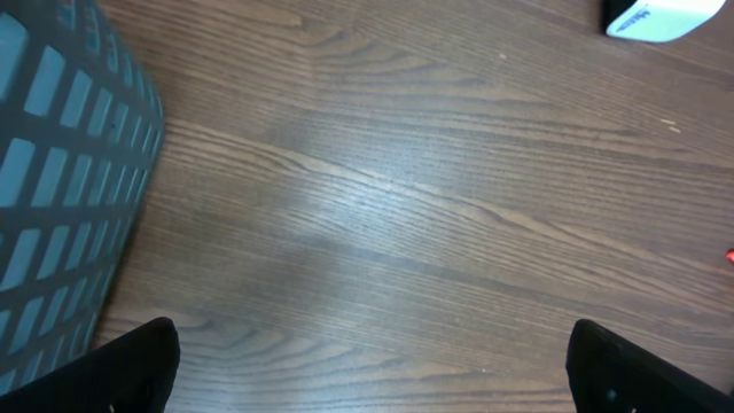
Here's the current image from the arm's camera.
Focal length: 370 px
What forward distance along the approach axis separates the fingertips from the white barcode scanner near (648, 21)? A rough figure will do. 13 inches.
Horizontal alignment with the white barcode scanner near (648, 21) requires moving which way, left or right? Right.
